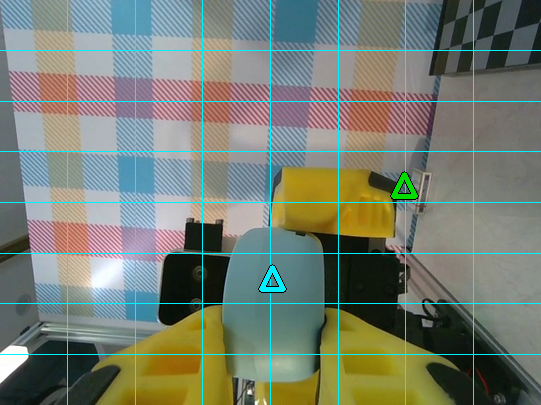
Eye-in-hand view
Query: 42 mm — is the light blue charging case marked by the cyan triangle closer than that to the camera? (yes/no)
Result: No
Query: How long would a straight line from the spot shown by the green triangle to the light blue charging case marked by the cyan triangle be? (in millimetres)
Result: 741
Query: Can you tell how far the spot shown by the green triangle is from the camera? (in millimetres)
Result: 758
